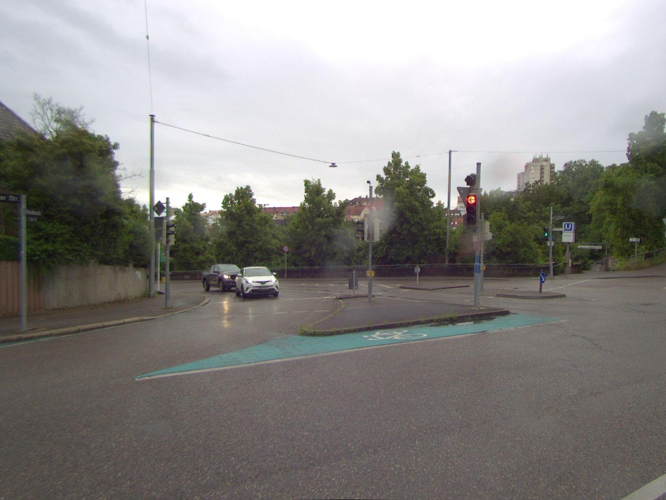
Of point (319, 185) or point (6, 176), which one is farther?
point (319, 185)

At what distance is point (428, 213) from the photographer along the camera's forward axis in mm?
33294

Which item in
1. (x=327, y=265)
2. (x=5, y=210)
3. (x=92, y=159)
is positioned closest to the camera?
(x=92, y=159)

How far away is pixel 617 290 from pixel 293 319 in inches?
512

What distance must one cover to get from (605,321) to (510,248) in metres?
21.2

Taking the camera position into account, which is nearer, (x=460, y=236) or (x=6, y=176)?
(x=6, y=176)

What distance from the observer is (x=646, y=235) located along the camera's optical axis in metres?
31.5

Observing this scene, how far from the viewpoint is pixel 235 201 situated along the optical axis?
45754mm

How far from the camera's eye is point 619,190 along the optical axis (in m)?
31.6

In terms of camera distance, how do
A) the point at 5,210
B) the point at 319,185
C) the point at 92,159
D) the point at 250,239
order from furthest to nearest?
1. the point at 250,239
2. the point at 319,185
3. the point at 5,210
4. the point at 92,159

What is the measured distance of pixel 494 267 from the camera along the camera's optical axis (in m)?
28.8

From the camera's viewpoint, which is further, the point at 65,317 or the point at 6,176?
the point at 6,176

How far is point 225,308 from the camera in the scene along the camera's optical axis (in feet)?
47.0

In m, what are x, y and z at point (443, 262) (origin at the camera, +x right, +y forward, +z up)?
(8.66, 31.80, -0.96)

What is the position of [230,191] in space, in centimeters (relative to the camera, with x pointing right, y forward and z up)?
(-1128, 4572, 622)

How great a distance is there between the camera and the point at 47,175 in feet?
43.3

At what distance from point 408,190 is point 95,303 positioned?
80.5ft

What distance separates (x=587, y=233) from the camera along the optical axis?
215 feet

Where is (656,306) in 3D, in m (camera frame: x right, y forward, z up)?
(9.12, 11.18, -1.52)

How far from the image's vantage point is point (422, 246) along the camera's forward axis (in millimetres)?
33184

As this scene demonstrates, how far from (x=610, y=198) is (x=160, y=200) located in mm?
34192

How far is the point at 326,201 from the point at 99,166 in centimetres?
2729

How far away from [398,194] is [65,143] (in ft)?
75.8
